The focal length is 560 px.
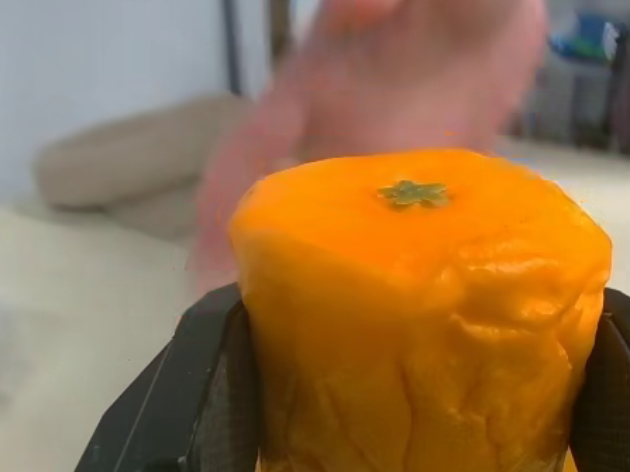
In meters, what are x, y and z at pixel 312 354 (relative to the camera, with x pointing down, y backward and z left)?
(0.015, -0.071, 0.000)

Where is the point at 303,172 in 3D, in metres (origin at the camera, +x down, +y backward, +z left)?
(-0.010, -0.092, 0.002)

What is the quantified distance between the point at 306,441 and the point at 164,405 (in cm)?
2.3

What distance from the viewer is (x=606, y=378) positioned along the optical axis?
7.2 centimetres

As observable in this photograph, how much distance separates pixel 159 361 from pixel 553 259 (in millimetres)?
51

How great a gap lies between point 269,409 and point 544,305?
4.1 cm

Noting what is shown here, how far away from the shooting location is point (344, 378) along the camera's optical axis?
7.0cm

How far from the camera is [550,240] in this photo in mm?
68

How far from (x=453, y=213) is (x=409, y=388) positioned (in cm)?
2.4

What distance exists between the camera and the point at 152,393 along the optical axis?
66 mm

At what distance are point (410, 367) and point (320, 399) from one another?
1.4cm

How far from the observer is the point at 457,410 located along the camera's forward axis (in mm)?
69

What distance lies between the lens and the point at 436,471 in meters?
0.073

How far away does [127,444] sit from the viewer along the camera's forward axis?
61mm

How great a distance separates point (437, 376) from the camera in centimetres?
6.7

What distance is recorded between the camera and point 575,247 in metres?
0.068

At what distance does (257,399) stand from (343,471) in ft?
0.054

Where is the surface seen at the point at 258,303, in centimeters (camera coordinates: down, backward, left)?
(0.9, -7.6, 0.7)
